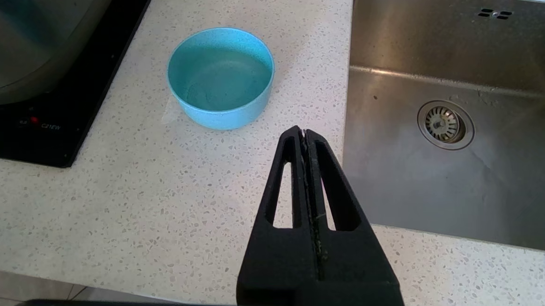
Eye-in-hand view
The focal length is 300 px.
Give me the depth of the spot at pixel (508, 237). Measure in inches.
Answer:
Roughly 16 in
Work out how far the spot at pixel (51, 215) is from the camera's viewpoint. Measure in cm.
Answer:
Roughly 29 cm
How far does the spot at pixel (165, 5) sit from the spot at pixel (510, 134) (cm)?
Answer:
Roughly 55 cm
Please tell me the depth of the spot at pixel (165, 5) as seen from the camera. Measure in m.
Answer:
Roughly 0.41 m
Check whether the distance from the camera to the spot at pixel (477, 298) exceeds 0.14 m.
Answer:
Yes
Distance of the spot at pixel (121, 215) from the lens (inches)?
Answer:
Roughly 11 in
